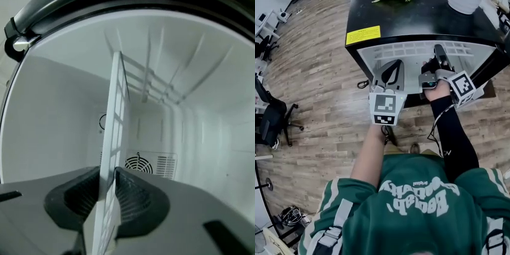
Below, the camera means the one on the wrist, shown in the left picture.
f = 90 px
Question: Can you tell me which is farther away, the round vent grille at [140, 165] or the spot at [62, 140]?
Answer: It's the round vent grille at [140, 165].

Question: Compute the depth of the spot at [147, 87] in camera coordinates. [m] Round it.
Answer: The depth is 0.16m.

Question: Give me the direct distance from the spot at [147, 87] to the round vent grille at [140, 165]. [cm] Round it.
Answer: Best guess: 18cm.

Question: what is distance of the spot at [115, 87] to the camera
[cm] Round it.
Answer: The spot at [115, 87] sits about 10cm away.

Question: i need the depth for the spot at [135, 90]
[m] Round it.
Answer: It's roughly 0.17m from the lens.

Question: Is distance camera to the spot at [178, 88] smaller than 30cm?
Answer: Yes.

